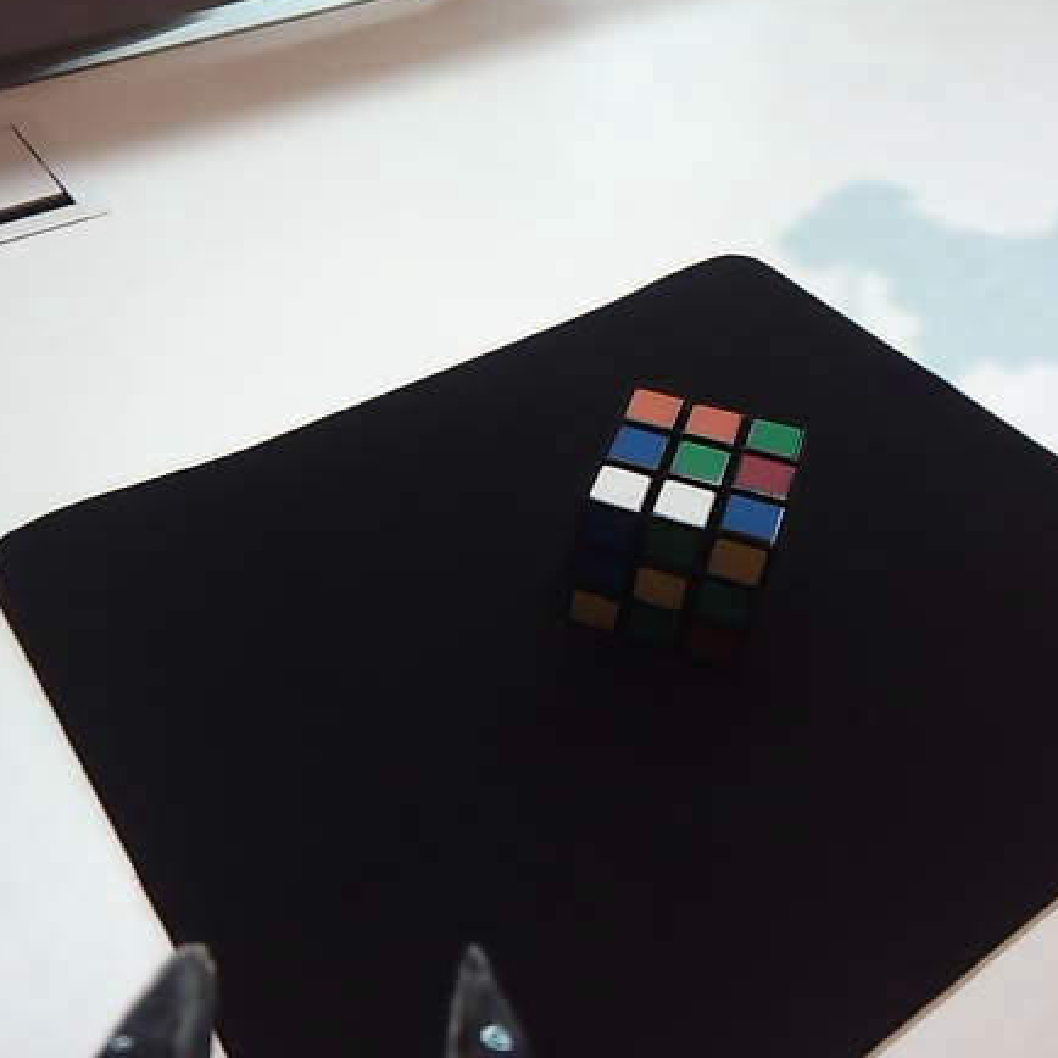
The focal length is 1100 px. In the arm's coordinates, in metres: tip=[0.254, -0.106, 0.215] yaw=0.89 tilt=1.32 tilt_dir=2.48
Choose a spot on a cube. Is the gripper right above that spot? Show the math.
Cube: at (691, 520)
Spot straight below the gripper: below the picture
Offset right in the picture: about 0.075 m
Offset up in the picture: about 0.204 m
Picture right, in the arm's axes = (cos(yaw), sin(yaw)) = (cos(0.89), sin(0.89)) = (0.629, 0.777)
Picture up, in the arm's axes = (-sin(yaw), cos(yaw)) = (-0.777, 0.629)
Move = offset right * picture right + offset up * picture up = 0.075 * (0.629, 0.777) + 0.204 * (-0.777, 0.629) = (-0.111, 0.187) m
New position = tip + move = (0.254, -0.106) + (-0.111, 0.187) = (0.143, 0.081) m
Length of the move = sqrt((-0.111)^2 + 0.187^2) = 0.217 m
Lined up (within 0.02 m)? 0.217 >= 0.02, so no
